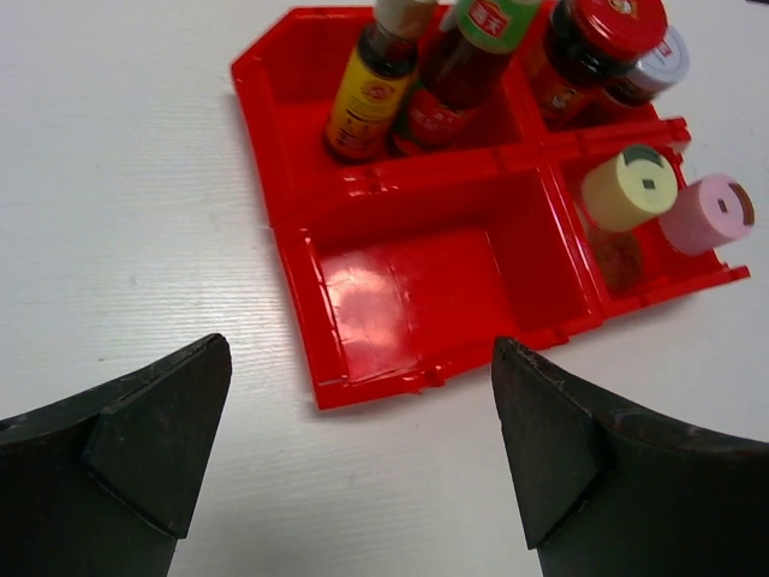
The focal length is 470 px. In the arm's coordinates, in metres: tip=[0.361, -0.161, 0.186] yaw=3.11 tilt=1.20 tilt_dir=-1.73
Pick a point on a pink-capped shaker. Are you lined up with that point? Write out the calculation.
Pink-capped shaker: at (711, 215)
Spot straight below the gripper: (290, 391)
Offset right in the image: about 0.245 m
Offset up in the image: about 0.107 m
Image right, in the arm's axes = (cos(yaw), sin(yaw)) = (cos(3.11), sin(3.11)) = (-1.000, 0.032)
Image up, in the arm's axes = (-sin(yaw), cos(yaw)) = (-0.032, -1.000)
Move = offset right * image right + offset up * image up = 0.245 * (-1.000, 0.032) + 0.107 * (-0.032, -1.000) = (-0.248, -0.099) m
Target = tip + move = (0.361, -0.161) + (-0.248, -0.099) = (0.113, -0.260) m
Length of the move = sqrt((-0.248)^2 + (-0.099)^2) = 0.267 m
Lined up (within 0.02 m)? 0.267 >= 0.02, so no
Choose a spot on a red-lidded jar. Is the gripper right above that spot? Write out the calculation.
Red-lidded jar: at (594, 42)
Spot straight below the gripper: (290, 391)
Offset right in the image: about 0.150 m
Offset up in the image: about 0.195 m
Image right, in the arm's axes = (cos(yaw), sin(yaw)) = (cos(3.11), sin(3.11)) = (-1.000, 0.032)
Image up, in the arm's axes = (-sin(yaw), cos(yaw)) = (-0.032, -1.000)
Move = offset right * image right + offset up * image up = 0.150 * (-1.000, 0.032) + 0.195 * (-0.032, -1.000) = (-0.156, -0.190) m
Target = tip + move = (0.361, -0.161) + (-0.156, -0.190) = (0.205, -0.351) m
Length of the move = sqrt((-0.156)^2 + (-0.190)^2) = 0.246 m
Lined up (within 0.02 m)? 0.246 >= 0.02, so no
